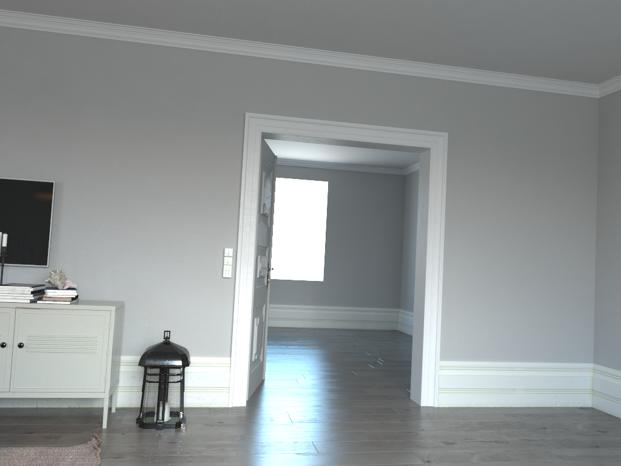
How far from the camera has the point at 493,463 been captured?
3086 mm

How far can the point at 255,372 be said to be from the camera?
444cm

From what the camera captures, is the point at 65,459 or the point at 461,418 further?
the point at 461,418

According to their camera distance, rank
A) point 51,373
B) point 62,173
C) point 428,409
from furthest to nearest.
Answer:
point 428,409 > point 62,173 > point 51,373

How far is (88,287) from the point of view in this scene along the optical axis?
3.85 m

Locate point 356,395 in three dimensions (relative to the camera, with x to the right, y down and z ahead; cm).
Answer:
(39, 138, 448)

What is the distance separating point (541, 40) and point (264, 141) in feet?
7.13

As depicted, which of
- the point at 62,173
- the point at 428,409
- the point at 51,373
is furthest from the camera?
the point at 428,409

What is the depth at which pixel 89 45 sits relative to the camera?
3.92 meters

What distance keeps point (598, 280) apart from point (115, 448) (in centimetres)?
396

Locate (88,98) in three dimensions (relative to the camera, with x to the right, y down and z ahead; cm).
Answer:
(-161, -95, 391)

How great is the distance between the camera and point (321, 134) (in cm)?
421

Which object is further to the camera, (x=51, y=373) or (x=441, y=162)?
(x=441, y=162)

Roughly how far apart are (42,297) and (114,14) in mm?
1988

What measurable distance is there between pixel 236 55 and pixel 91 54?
3.46 feet

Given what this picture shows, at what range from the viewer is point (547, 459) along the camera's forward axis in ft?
10.5

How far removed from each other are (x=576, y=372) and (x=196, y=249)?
3305 millimetres

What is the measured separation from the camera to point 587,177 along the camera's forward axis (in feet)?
15.3

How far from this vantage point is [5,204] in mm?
3732

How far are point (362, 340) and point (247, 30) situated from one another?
5025 mm

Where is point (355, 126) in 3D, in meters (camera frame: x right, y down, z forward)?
(0.36, -0.81, 4.24)

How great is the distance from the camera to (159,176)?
3977 mm

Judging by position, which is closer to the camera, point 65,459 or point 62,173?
point 65,459
